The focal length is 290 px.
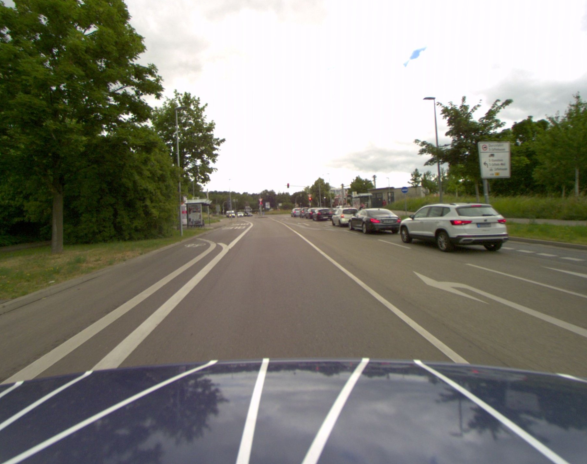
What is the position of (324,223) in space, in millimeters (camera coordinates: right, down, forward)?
(3051, -979, 31169)

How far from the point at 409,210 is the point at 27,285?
38.1 metres

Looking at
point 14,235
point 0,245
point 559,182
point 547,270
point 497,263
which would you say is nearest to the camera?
point 547,270

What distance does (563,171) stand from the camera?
21736mm

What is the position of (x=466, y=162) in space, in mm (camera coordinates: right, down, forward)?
(9021, -3722, 16300)

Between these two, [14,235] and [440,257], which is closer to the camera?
[440,257]

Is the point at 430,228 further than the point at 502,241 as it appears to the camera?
Yes

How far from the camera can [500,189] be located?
34.8m

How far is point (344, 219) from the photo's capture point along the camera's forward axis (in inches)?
890

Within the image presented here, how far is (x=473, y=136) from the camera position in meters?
16.1

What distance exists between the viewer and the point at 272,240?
15547 millimetres

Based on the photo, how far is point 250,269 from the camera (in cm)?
837

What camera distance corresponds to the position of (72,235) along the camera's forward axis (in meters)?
13.7

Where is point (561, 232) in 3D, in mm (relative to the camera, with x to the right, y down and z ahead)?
(11150, -56, 13572)

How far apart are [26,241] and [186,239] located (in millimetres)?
10593

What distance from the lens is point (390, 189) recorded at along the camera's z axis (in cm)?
5325

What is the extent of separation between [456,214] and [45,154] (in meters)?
12.4

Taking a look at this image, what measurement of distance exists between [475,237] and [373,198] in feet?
153

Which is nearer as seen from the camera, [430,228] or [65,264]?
[65,264]

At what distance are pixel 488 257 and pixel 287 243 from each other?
25.7ft

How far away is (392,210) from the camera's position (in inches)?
1714

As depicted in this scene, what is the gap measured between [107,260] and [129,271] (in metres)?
1.26

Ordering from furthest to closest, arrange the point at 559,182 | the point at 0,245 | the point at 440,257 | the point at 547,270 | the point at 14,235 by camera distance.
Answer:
the point at 559,182 → the point at 14,235 → the point at 0,245 → the point at 440,257 → the point at 547,270
